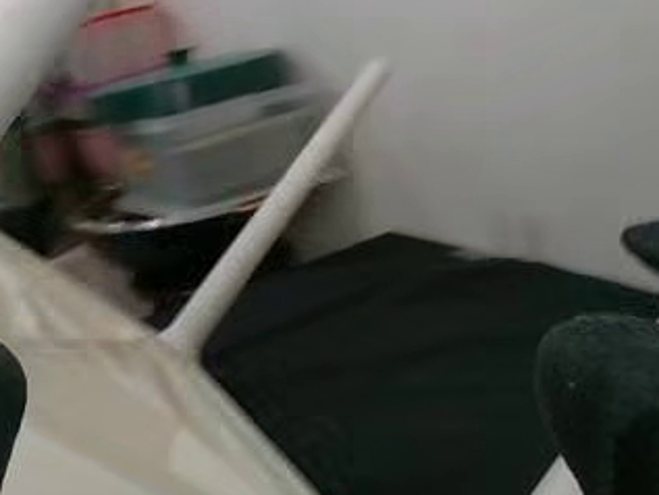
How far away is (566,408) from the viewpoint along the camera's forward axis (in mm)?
99

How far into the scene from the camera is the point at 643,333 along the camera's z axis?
96 millimetres

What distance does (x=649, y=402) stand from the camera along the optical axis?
0.084 metres

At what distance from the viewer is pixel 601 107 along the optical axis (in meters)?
0.923

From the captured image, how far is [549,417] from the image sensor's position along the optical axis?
106mm

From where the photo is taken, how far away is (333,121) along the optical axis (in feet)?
2.583
